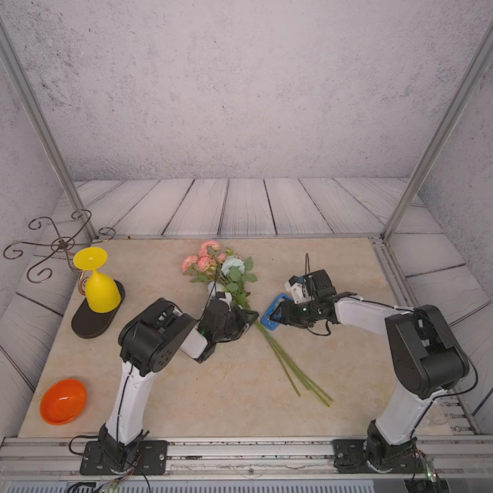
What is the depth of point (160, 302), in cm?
63.2
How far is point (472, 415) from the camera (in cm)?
85.2
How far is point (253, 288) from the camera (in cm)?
107.0
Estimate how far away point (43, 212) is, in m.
0.943
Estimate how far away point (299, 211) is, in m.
1.190
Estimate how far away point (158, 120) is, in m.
0.928
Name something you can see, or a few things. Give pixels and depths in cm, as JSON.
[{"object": "yellow plastic goblet", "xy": [102, 295], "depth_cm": 78.1}, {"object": "aluminium rail front frame", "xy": [194, 465], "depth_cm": 73.8}, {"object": "black oval tray", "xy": [79, 315], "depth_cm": 99.2}, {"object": "orange plastic bowl", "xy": [64, 401], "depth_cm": 81.5}, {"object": "curly metal wire stand", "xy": [65, 244], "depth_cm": 78.3}]
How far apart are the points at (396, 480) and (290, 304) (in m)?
0.466
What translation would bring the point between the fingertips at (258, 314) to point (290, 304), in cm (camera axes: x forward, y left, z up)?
-10.8, -7.8, 4.7
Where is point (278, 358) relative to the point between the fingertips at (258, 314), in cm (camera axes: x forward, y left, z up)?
-7.7, -5.0, -11.4
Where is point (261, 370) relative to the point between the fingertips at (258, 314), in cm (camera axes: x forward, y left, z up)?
-8.8, 0.3, -14.7
